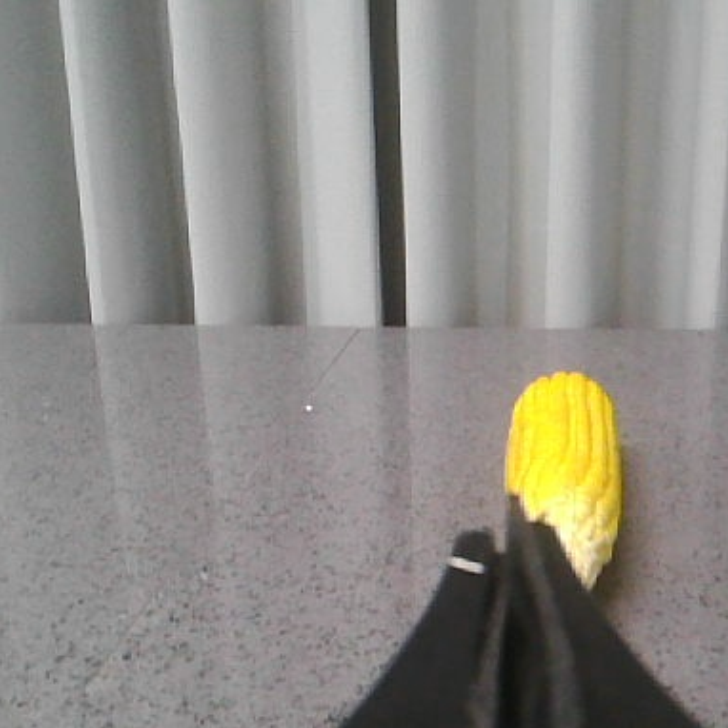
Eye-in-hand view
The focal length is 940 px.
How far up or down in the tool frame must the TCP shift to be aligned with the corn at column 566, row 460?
down by 4.0 in
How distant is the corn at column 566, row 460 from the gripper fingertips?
10.0 in
